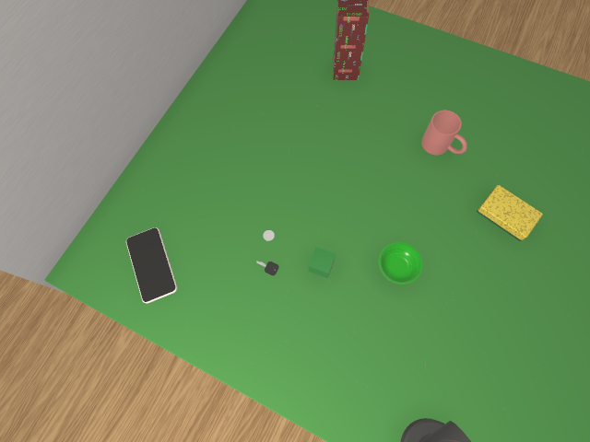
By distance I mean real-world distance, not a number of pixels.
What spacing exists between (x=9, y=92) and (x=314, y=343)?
690mm

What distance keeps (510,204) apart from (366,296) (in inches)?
14.68

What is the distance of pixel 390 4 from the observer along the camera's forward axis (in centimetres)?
208.4

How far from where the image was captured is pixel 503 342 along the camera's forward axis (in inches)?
32.73

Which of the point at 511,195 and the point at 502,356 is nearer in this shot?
the point at 502,356

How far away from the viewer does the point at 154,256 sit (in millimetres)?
910

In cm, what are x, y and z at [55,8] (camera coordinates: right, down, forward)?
(-38.1, -33.9, 66.1)

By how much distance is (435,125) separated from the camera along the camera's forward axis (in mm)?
979

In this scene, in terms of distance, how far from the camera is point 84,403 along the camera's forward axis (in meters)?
1.467

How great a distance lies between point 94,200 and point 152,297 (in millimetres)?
271

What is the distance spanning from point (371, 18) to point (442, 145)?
449mm

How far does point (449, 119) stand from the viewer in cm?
94.6

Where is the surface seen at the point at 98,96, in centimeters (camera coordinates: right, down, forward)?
(-39.0, -24.7, 82.2)

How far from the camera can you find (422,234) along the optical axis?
917 millimetres

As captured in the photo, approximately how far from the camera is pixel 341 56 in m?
0.993

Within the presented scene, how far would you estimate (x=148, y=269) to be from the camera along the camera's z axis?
35.41 inches

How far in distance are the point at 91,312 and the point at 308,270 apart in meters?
1.090

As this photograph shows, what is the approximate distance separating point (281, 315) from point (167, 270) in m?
0.266

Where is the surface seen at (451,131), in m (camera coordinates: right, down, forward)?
(0.363, -0.209, 0.966)
